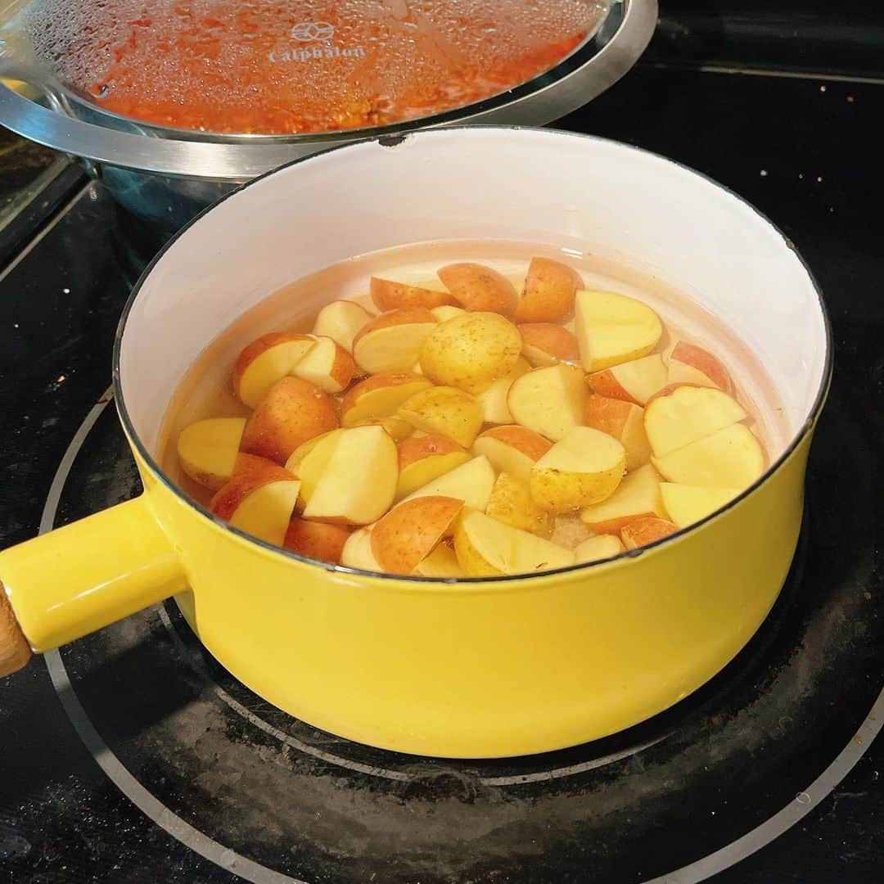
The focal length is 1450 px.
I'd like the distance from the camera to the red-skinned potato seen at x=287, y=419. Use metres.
0.455

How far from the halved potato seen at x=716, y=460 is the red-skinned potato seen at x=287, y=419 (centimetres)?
13.3

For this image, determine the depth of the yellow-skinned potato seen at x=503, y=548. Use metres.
0.394

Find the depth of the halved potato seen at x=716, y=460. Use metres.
0.434

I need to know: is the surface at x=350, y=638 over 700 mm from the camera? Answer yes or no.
no

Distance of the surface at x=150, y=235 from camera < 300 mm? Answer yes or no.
no

